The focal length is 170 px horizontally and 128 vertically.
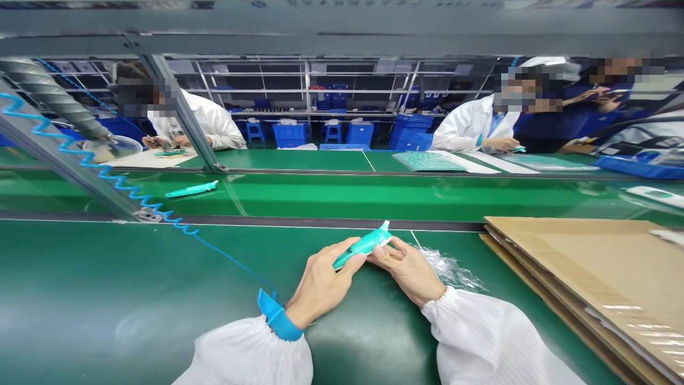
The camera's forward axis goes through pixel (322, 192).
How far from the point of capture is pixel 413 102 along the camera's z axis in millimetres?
3571

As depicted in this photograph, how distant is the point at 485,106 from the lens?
0.90 meters

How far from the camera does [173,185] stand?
970 mm

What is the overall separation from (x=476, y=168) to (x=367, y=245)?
76.7cm

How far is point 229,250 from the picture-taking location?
1.254 ft

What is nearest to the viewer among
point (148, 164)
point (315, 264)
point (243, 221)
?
point (315, 264)

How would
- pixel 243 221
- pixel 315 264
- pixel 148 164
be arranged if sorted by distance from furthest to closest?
pixel 148 164, pixel 243 221, pixel 315 264

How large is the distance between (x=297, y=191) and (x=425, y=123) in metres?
2.50

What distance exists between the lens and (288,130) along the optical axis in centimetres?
283.4

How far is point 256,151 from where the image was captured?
1.10 metres

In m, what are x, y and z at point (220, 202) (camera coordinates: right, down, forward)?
(-0.539, 0.069, 0.873)

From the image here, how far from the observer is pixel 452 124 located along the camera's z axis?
3.115 ft

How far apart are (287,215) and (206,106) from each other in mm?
1198

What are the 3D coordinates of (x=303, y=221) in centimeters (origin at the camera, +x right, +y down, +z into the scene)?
(-4.6, 9.5, 39.9)

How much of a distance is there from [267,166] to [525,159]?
57.49 inches

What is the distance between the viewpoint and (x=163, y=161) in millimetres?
789

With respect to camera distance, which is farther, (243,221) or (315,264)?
(243,221)

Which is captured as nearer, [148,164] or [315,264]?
[315,264]

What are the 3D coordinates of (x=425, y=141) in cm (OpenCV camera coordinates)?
(112.7, -73.2, 181.6)

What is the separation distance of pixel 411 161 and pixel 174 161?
1138 millimetres

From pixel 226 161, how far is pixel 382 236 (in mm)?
1148

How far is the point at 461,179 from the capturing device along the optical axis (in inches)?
48.83
